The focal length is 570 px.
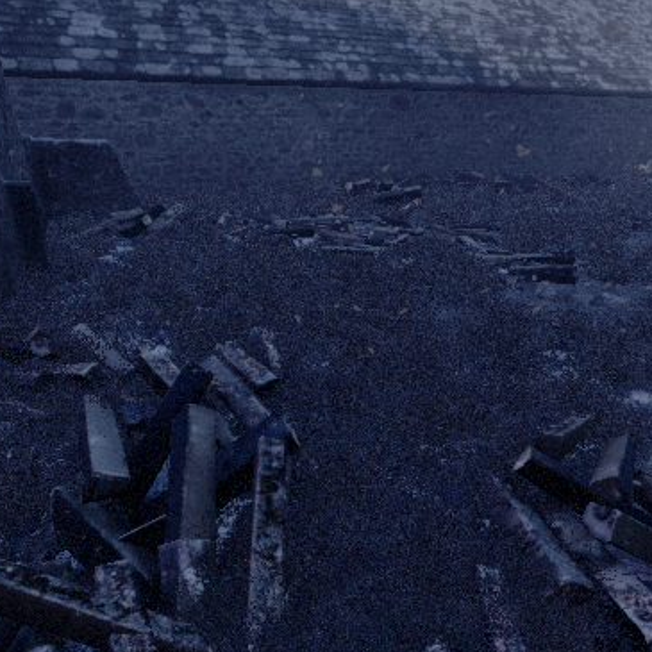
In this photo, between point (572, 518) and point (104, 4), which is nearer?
point (572, 518)

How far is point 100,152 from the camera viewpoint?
450 inches

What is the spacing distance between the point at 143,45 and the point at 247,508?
513 inches

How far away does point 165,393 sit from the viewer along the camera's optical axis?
15.0ft

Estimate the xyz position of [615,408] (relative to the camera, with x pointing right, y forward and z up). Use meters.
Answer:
(2.48, 4.76, -0.72)

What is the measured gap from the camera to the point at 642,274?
358 inches

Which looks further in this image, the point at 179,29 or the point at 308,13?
the point at 308,13

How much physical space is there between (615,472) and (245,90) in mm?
13509

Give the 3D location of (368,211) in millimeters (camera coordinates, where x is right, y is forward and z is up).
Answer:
(1002, 13390, 2511)

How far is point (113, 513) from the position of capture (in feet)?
12.1

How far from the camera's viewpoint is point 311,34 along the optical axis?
1573 centimetres

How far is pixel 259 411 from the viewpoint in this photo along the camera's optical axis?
14.3 feet

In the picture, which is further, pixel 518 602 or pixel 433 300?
pixel 433 300

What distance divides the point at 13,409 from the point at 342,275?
14.8 feet

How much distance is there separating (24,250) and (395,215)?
26.2 feet

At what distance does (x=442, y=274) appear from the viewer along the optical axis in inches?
315

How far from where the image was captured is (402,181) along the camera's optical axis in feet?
54.2

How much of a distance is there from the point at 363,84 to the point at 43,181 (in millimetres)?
8394

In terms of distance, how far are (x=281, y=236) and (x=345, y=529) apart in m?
8.30

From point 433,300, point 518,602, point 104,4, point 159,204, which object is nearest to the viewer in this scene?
point 518,602

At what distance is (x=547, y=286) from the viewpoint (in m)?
8.41

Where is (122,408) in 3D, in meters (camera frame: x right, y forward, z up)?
(-1.58, 4.48, -0.67)

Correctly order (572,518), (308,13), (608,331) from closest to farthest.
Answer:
1. (572,518)
2. (608,331)
3. (308,13)
